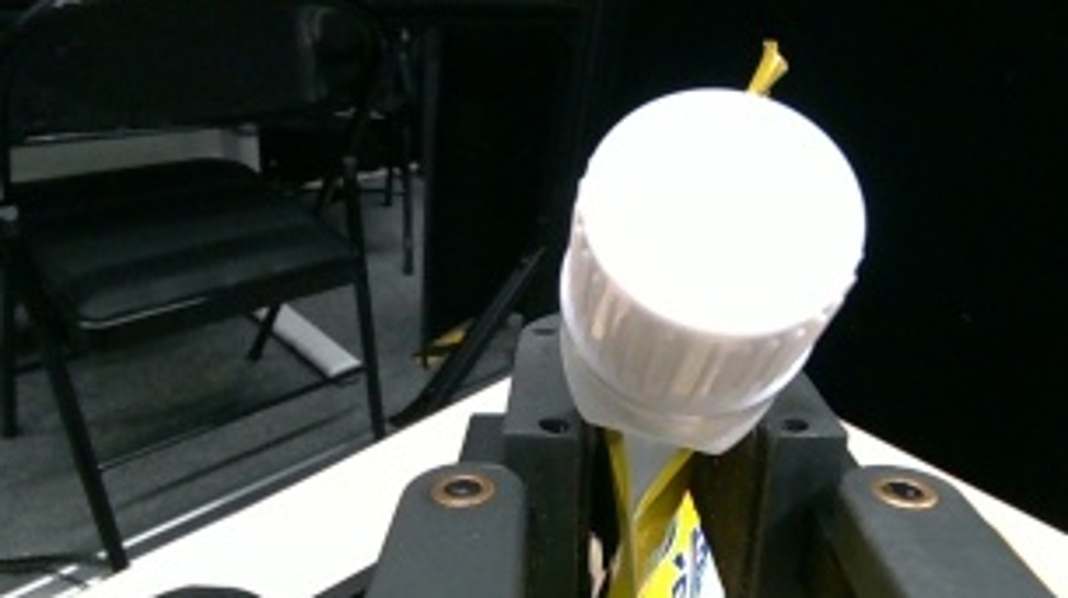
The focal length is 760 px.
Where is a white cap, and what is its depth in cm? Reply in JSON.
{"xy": [719, 215], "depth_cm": 6.6}
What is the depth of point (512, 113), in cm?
128.0
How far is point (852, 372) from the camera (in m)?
1.129
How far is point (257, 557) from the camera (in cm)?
34.2
